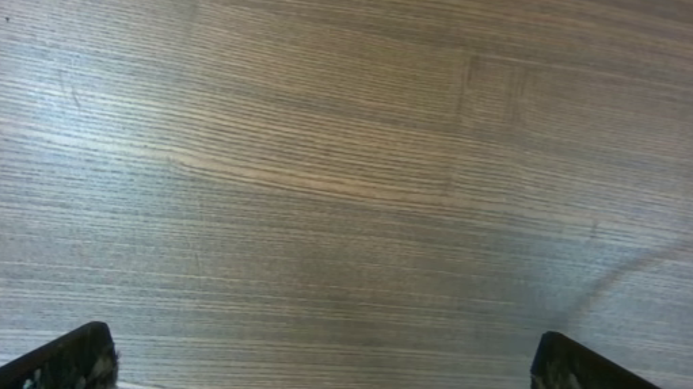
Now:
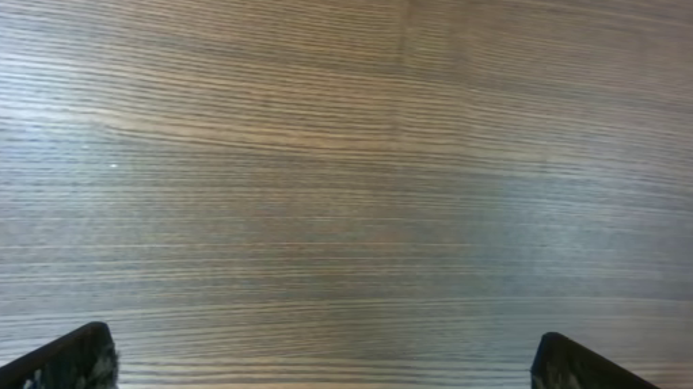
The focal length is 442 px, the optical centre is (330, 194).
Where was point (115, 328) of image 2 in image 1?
[167, 352]
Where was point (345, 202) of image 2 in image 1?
[394, 252]
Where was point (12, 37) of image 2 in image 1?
[108, 79]
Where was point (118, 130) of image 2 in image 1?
[190, 168]
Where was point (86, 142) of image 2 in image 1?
[160, 177]
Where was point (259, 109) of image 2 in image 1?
[321, 157]
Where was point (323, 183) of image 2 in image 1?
[375, 232]
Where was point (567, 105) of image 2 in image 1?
[621, 172]
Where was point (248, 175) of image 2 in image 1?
[305, 218]
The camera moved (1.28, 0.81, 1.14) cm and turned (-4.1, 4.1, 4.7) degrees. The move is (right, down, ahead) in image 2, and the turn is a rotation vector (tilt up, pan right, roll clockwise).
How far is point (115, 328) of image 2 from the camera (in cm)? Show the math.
Match in image 1: (167, 352)
Lens distortion: small
Without the rotation = (167, 352) rotated by (4.1, -4.1, -4.7) degrees = (147, 335)
Shift in x = 147 - 115 = 32 px
Pixels from centre = 147 - 330 = -183 px
Depth = (focal length × move right - pixels from centre × move ahead) / shift = (442 × 1.28 - (-183) × 1.14) / 32 = (565.76 - (-208.62)) / 32 = 774.38 / 32 = 24.2 cm
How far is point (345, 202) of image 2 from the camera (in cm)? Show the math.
Match in image 1: (394, 252)
Lens distortion: small
Without the rotation = (394, 252) rotated by (4.1, -4.1, -4.7) degrees = (365, 216)
Shift in x = 365 - 345 = 20 px
Pixels from centre = 365 - 330 = 35 px
Depth = (focal length × move right - pixels from centre × move ahead) / shift = (442 × 1.28 - 35 × 1.14) / 20 = (565.76 - 39.9) / 20 = 525.86 / 20 = 26.3 cm
